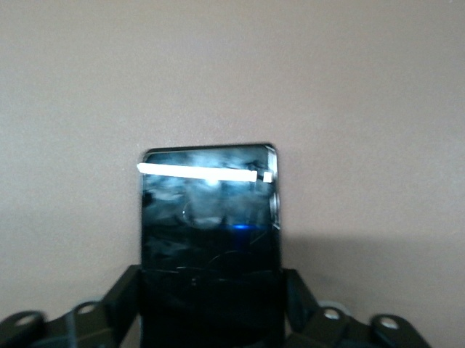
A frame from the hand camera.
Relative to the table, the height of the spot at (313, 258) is 0.000 metres.
